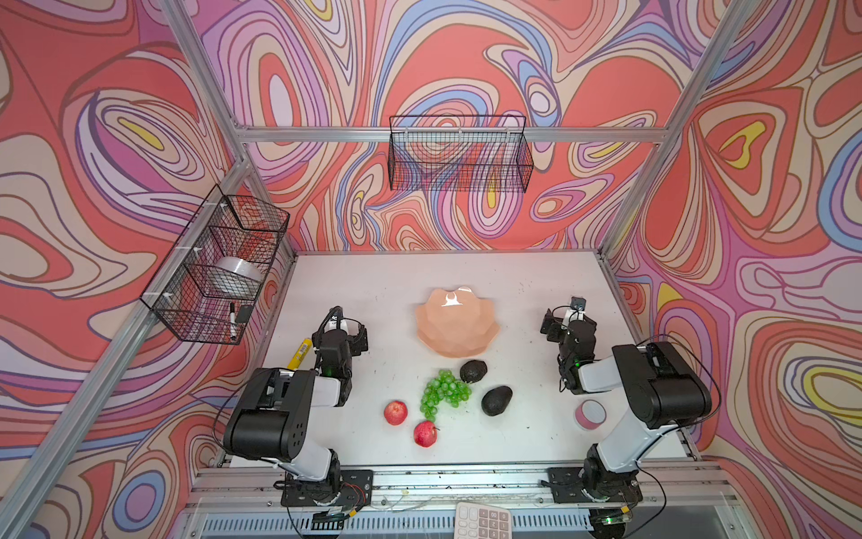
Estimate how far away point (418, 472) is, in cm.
78.4
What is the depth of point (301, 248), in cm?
126.1
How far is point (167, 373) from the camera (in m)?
0.691
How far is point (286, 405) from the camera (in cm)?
47.2
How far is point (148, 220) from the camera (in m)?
0.648
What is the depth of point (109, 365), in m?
0.544
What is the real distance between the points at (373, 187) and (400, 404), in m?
0.670
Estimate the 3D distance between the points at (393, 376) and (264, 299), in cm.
52.3
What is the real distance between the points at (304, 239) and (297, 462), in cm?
86.9
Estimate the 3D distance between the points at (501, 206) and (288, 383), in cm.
88.5
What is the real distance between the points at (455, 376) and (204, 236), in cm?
69.9
